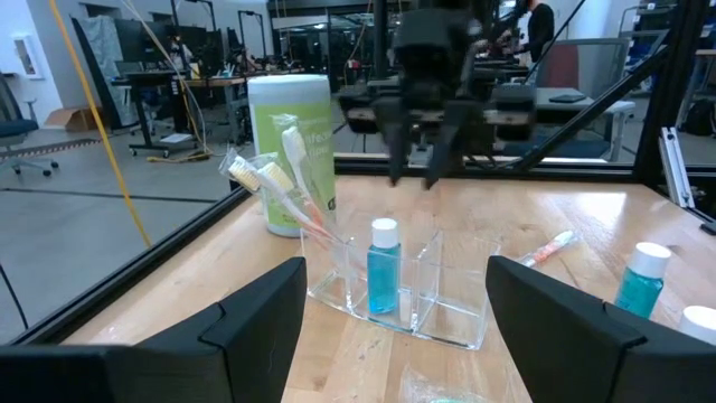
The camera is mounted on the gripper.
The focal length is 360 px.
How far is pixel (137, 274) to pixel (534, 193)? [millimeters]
626 mm
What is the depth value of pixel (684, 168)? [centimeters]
58.8 cm
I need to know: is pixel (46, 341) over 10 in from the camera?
Yes
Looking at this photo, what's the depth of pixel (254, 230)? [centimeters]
55.7 cm
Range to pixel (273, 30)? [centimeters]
409.2 cm
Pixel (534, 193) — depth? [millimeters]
644 mm
